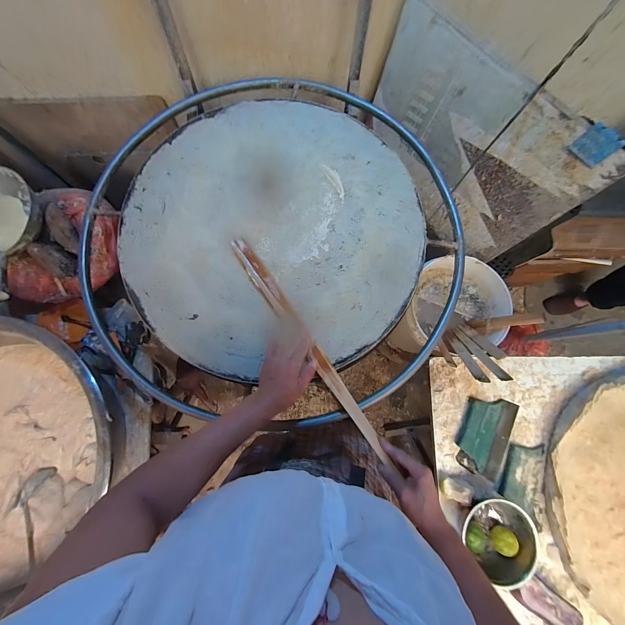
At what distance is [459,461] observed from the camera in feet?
2.17

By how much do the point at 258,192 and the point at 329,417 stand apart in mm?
494

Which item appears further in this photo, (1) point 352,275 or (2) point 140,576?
(1) point 352,275

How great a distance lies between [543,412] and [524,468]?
0.15 metres

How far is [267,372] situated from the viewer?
0.47 meters

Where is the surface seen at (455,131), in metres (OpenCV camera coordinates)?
(0.378, -0.478, 0.707)

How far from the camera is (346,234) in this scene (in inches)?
22.30

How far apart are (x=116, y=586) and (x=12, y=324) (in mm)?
587

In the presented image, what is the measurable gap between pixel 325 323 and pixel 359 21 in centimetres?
68.1

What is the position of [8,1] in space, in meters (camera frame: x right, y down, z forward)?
(-0.693, -0.711, 0.611)

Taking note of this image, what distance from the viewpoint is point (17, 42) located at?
2.201 feet

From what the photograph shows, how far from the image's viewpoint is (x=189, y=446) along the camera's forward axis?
0.36 meters

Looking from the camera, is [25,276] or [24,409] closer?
[24,409]

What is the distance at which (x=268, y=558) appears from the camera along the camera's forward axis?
21.3 cm

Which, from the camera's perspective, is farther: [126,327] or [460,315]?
[460,315]

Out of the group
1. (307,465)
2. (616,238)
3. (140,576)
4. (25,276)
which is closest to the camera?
(140,576)

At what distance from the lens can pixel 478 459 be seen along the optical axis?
66.0cm

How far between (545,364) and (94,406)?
1.08 metres

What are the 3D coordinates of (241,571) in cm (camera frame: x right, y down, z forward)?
(-5.3, 19.4, 20.0)

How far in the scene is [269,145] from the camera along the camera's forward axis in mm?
603

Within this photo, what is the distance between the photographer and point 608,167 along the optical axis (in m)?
0.54

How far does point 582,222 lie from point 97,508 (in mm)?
1435

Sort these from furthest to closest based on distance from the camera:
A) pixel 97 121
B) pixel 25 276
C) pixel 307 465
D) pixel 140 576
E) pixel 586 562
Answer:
pixel 97 121, pixel 25 276, pixel 586 562, pixel 307 465, pixel 140 576
